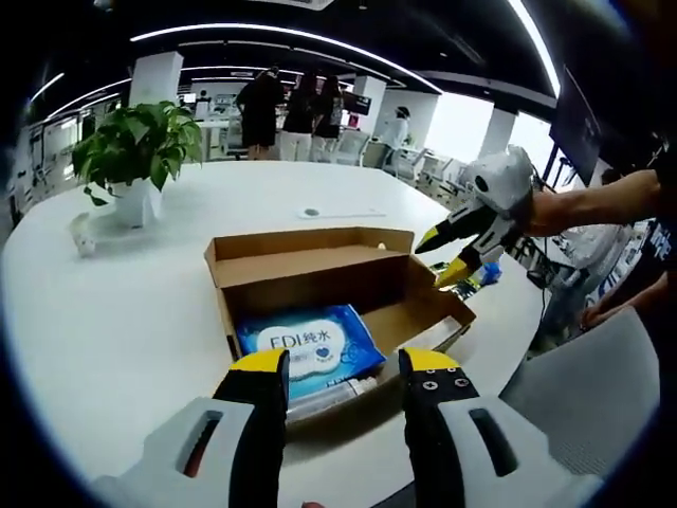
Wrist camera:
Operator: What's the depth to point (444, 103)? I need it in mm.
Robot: It's 4570 mm away.
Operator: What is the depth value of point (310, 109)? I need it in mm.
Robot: That's 2239 mm.
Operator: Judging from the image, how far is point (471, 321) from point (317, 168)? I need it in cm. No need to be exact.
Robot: It's about 95 cm.
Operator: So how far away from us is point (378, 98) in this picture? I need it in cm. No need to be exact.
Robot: I'd estimate 564 cm.
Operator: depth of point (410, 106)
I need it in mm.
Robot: 5372 mm.
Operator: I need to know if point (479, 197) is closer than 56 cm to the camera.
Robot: Yes.
